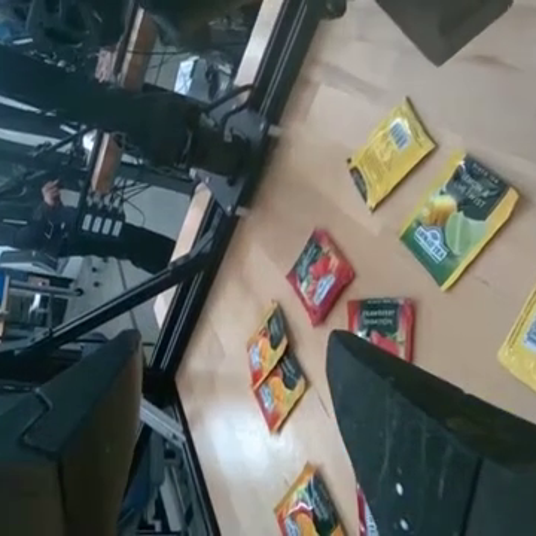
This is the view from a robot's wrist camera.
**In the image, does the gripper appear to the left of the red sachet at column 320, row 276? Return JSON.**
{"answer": true}

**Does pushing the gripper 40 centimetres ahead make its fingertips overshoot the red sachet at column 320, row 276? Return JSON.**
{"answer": true}

